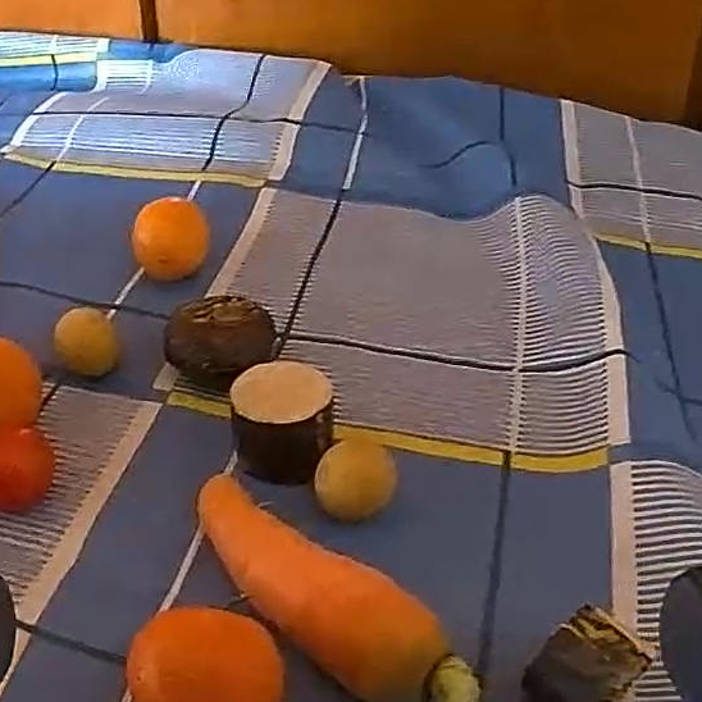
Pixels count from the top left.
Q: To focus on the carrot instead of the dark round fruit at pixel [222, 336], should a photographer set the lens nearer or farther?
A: nearer
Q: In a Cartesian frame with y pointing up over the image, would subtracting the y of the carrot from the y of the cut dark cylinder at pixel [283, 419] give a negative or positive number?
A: positive
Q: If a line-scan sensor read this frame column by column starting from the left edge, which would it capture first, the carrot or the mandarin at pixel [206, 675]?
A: the mandarin
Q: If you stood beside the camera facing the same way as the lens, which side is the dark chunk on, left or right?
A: right
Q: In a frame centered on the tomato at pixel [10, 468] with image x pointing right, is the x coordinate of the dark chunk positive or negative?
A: positive
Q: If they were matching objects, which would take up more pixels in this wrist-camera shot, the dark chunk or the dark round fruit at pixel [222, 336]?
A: the dark chunk
